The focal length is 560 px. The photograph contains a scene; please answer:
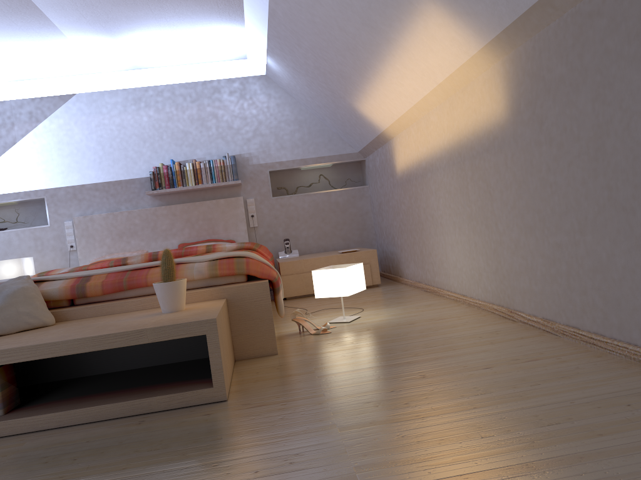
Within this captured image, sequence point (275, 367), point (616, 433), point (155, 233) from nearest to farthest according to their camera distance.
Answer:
1. point (616, 433)
2. point (275, 367)
3. point (155, 233)

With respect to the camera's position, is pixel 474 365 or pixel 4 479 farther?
pixel 474 365

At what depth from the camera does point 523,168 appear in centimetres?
247

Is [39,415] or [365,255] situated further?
[365,255]

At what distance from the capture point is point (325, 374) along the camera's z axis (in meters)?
2.20

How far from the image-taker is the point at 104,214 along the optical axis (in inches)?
213

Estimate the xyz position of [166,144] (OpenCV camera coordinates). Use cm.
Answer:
(-154, -96, 557)

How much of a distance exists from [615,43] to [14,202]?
5607 millimetres

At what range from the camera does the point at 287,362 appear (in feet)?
8.19

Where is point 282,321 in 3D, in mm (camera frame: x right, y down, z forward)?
(-249, 537, 3651)

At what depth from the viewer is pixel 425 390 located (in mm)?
1835

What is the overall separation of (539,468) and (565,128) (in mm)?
1369

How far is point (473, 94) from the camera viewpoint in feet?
9.52

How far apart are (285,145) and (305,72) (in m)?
1.10

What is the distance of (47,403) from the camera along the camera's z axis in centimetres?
210

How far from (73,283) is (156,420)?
1.10m

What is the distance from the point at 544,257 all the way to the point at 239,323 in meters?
1.42

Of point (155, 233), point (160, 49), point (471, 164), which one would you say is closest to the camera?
point (471, 164)

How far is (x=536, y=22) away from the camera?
7.11 feet

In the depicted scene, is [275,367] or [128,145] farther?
[128,145]

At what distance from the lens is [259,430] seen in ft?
5.46

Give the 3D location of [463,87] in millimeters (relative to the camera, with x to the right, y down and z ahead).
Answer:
(777, -831, 3015)

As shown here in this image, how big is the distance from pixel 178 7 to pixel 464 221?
8.90 feet
